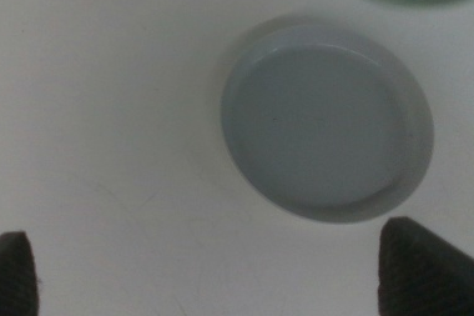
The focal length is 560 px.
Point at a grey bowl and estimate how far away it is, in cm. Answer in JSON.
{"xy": [327, 115], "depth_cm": 51.6}
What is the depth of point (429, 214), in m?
0.490
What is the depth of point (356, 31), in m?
0.548
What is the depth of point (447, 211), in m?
0.492
